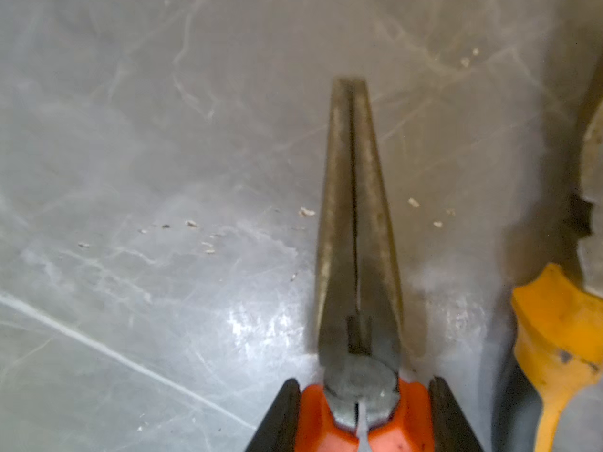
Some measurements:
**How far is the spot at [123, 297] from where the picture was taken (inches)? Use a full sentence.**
From the viewpoint of this photo, the spot at [123, 297] is 4.4 inches away.

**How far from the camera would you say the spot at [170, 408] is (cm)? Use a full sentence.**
Measured from the camera, the spot at [170, 408] is 12.9 centimetres away.

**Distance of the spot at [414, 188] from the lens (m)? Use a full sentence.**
From where the picture was taken, the spot at [414, 188] is about 0.081 metres away.

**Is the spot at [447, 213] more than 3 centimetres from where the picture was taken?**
yes

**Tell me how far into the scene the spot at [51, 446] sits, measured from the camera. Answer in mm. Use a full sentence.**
The spot at [51, 446] has a depth from the camera of 148 millimetres.

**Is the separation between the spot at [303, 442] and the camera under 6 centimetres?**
no

